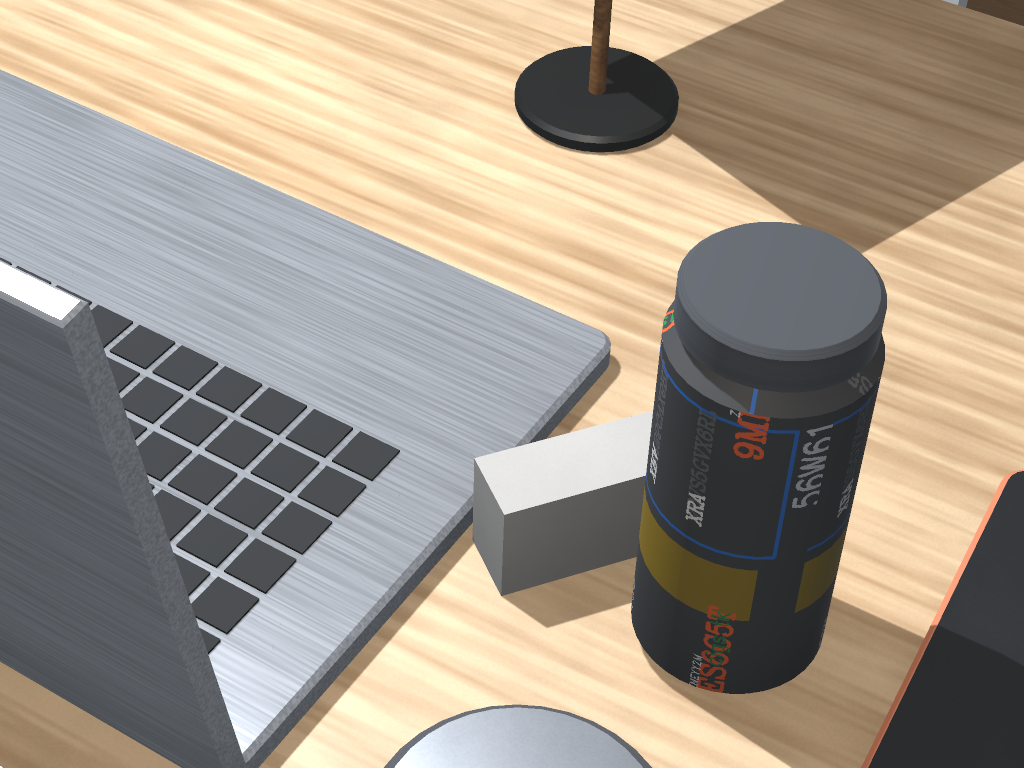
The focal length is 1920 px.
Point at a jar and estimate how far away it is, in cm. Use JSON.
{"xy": [755, 452], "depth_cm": 50.6}
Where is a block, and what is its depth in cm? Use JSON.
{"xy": [561, 503], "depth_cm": 59.0}
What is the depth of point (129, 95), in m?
0.80
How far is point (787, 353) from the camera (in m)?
0.49
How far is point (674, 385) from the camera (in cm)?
51.2
